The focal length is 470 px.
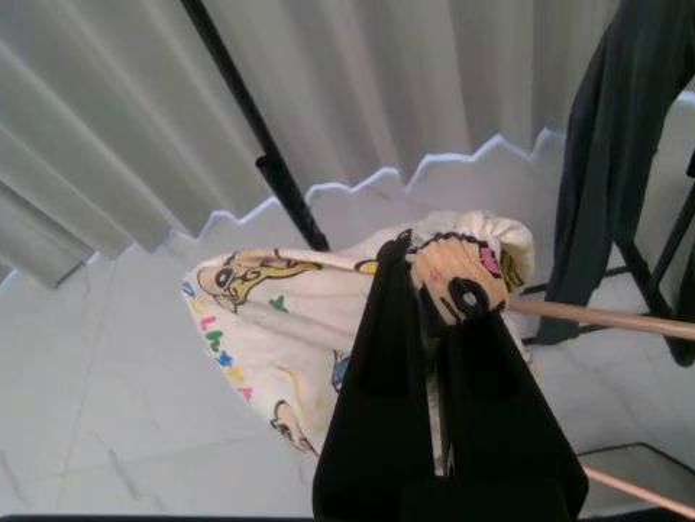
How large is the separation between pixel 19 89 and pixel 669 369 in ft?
5.781

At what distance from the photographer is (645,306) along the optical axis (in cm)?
115.3

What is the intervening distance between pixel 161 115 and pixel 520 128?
1094mm

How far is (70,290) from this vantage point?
69.33 inches

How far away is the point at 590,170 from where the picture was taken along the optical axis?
0.582 meters

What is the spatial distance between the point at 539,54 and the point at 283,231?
37.98 inches

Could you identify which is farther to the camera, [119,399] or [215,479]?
[119,399]

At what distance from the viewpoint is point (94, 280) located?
1753 millimetres

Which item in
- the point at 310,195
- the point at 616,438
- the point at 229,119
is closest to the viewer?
the point at 616,438

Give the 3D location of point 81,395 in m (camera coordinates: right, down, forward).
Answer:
(-0.821, 0.417, 1.509)

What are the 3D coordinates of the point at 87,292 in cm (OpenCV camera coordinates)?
(-92.0, 11.2, 173.2)

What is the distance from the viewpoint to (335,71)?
133.4 cm

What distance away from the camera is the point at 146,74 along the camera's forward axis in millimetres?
1285

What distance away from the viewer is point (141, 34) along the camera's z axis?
1199mm

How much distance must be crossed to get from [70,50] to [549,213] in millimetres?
1364

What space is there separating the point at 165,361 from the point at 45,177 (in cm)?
66.3

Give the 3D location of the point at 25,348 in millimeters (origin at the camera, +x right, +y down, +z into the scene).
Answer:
(-1100, 301, 1677)

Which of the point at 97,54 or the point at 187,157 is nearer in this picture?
the point at 97,54

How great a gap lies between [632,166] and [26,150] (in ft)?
4.973

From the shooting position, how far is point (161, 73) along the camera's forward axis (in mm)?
1289

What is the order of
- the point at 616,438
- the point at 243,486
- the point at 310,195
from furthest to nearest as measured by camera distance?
the point at 310,195 > the point at 243,486 > the point at 616,438

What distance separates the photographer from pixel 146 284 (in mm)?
1677
